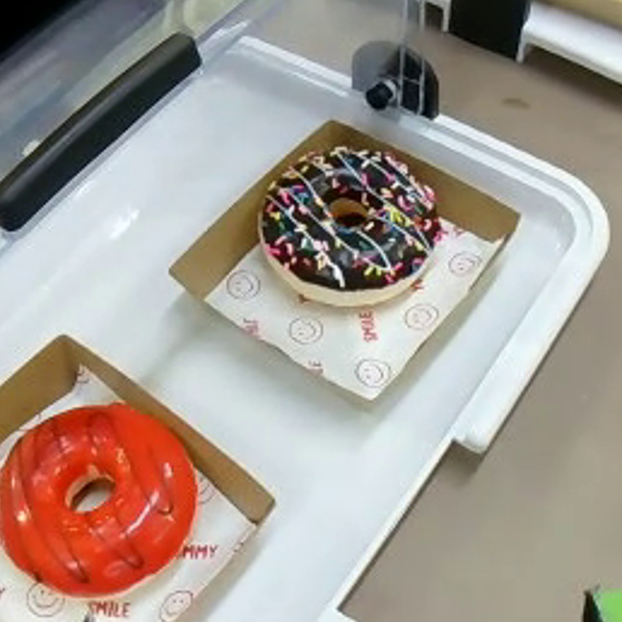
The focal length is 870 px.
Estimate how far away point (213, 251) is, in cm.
45.3
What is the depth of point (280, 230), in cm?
44.7
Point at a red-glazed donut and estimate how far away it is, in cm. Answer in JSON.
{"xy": [100, 550], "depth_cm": 35.8}
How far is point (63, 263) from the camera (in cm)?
48.0
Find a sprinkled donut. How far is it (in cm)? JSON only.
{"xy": [348, 220], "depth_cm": 45.1}
